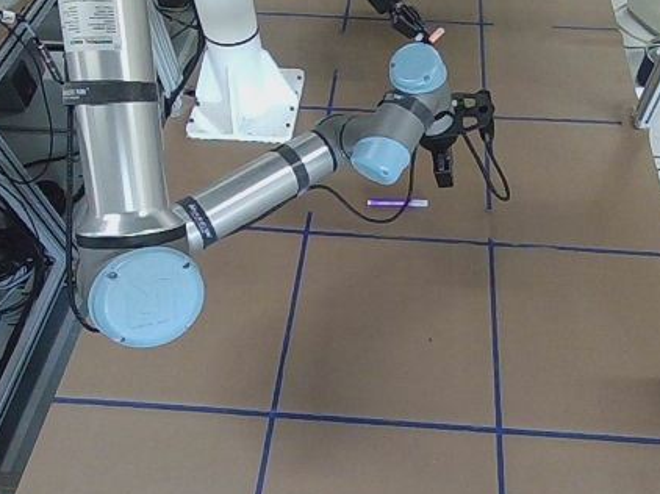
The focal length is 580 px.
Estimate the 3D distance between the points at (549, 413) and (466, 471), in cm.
18.5
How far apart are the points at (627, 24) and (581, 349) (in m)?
1.275
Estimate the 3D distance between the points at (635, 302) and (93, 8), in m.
1.042
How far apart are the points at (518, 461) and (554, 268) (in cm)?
41.4
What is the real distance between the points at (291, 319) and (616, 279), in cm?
66.7
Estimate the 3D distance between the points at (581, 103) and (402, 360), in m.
0.866
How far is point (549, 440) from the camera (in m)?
0.998
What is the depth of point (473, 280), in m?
1.186
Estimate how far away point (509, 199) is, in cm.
130.5
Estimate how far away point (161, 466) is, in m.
0.973
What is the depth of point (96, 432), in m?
1.007
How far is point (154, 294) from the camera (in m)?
0.617
